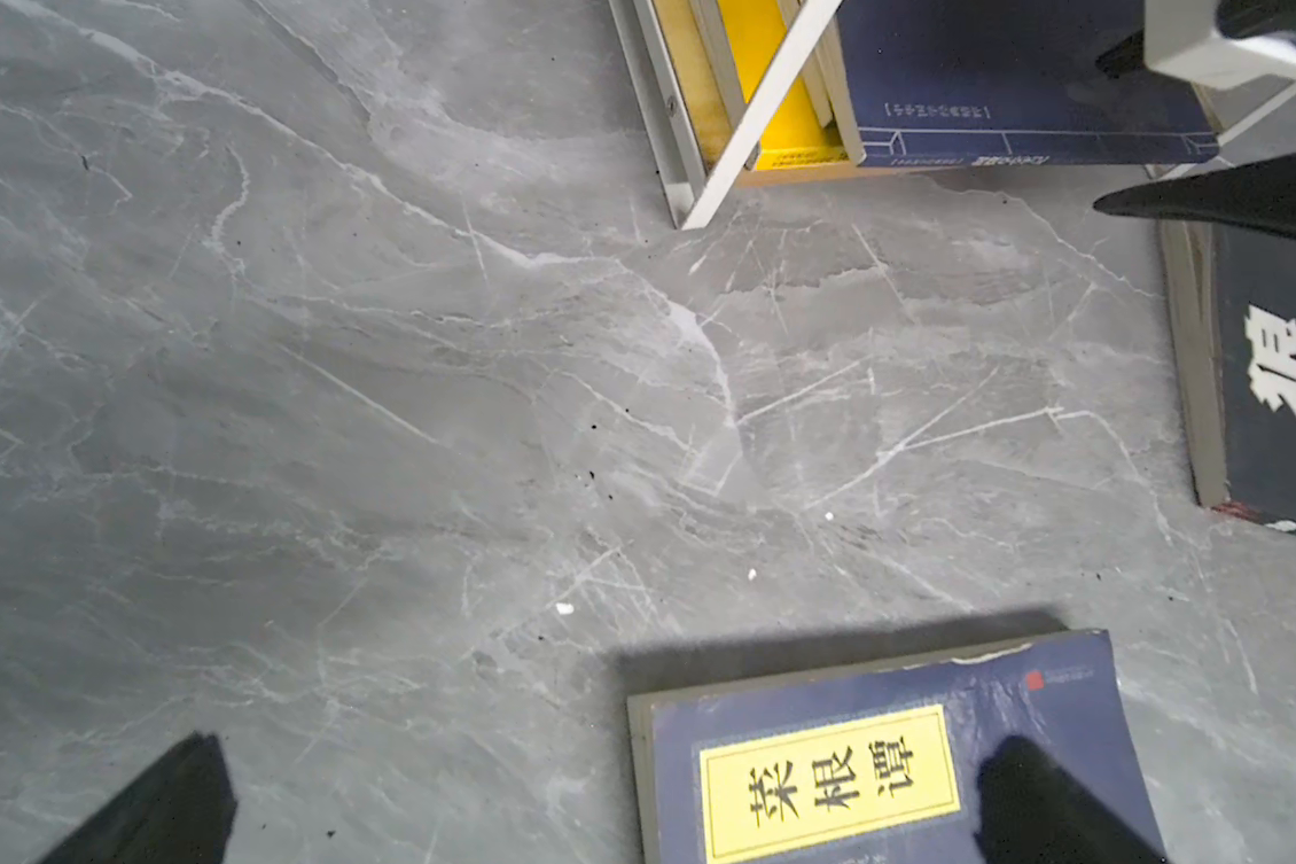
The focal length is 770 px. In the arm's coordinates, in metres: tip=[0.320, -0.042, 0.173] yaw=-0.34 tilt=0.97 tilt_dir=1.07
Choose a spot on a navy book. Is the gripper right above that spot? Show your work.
Navy book: pixel (986, 7)
Spot straight below the gripper: (497, 771)
Error right in the image ~ 0.163 m
Error up in the image ~ 0.245 m
Image right, in the arm's axes = (cos(yaw), sin(yaw)) = (cos(-0.34), sin(-0.34)) = (0.943, -0.333)
Image up, in the arm's axes = (-sin(yaw), cos(yaw)) = (0.333, 0.943)
Move = error right * image right + error up * image up = 0.163 * (0.943, -0.333) + 0.245 * (0.333, 0.943) = (0.235, 0.177) m
Goal = tip + move = (0.320, -0.042) + (0.235, 0.177) = (0.555, 0.135) m
Distance to move = sqrt(0.235**2 + 0.177**2) = 0.294 m
Lined up (within 0.02 m)? 0.294 >= 0.02, so no
